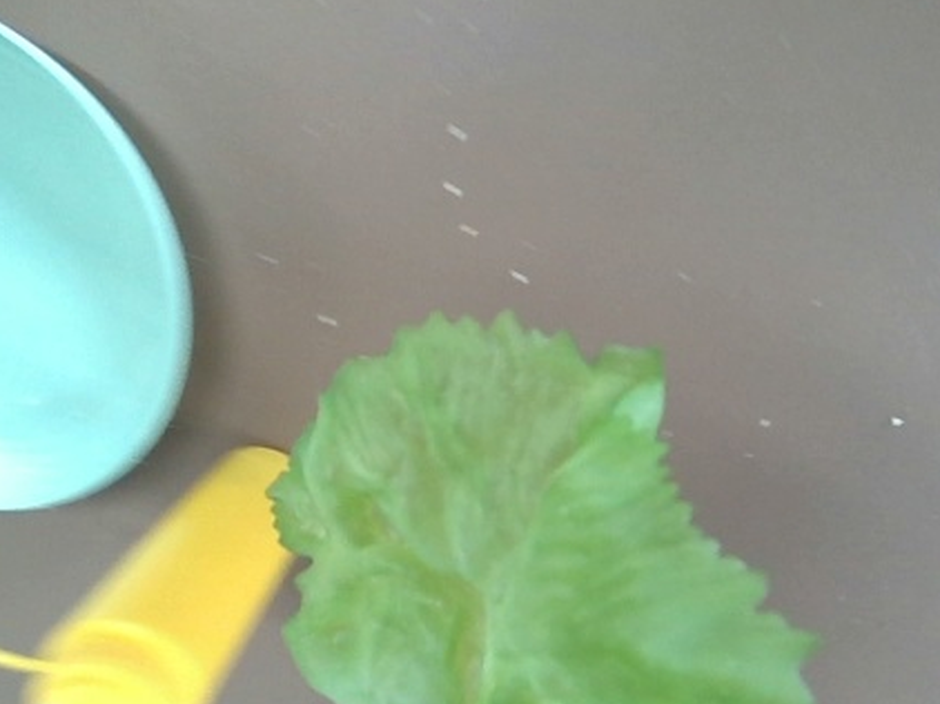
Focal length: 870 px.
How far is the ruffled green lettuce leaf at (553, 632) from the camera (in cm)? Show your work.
Actual span ≈ 7.4 cm
Endpoints: (334, 703), (752, 568)
Apparent span = √((752 − 334)² + (703 − 568)²) = 439 px
Depth = focal length × actual span ÷ apparent span = 870 × 7.4 ÷ 439 = 14.7 cm
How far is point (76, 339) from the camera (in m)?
0.351
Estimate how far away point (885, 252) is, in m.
0.319
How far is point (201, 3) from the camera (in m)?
0.300
